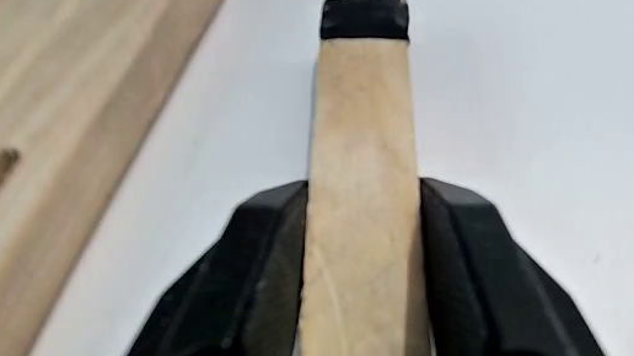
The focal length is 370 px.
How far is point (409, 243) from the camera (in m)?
0.09
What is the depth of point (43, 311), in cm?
9.5
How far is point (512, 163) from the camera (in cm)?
10.4
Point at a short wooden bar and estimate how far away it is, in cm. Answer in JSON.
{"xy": [360, 113], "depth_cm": 10.3}
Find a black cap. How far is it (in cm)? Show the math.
Position in the image: (365, 19)
Opposite edges: (322, 16), (408, 17)
Size in the image = sqrt((408 - 322)^2 + (17 - 16)^2) = 86 px
True size: about 2.7 cm
Distance = focal length * true size / size in the image = 370 * 2.7 / 86 = 11.6 cm
